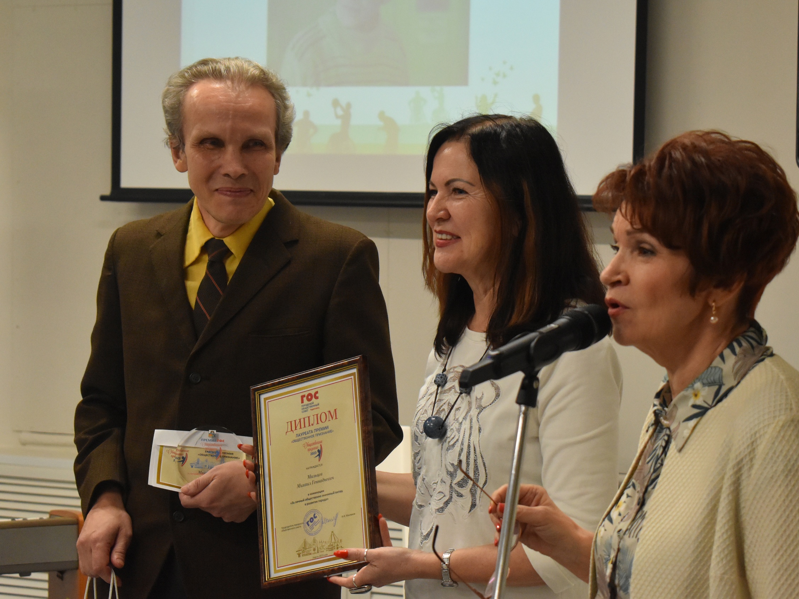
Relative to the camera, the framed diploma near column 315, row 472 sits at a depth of 1.89 m.
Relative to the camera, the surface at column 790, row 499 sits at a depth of 1.46 m.
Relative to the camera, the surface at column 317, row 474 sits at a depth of 1.89 m.
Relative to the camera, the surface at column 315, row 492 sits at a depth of 1.89 m.
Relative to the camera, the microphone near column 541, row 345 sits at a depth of 1.48 m.
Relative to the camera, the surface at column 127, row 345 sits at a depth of 2.08 m.
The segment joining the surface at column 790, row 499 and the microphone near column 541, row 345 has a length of 0.33 m.
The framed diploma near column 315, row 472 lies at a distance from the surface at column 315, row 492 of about 0.03 m.
